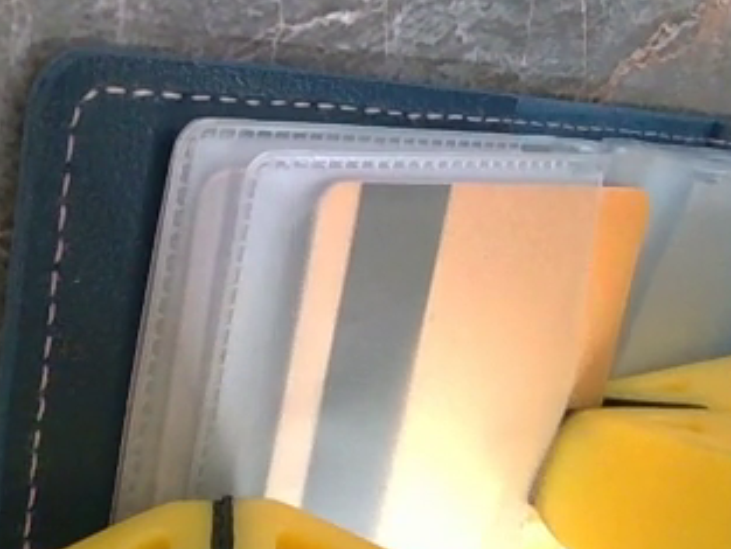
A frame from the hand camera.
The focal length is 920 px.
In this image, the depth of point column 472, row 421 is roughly 11.7 cm.
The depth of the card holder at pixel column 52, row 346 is 7.9 cm.
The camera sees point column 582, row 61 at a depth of 12.0 cm.
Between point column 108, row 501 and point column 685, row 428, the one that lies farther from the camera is point column 685, row 428.
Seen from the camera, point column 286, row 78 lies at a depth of 8.6 cm.
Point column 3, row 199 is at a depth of 7.5 cm.
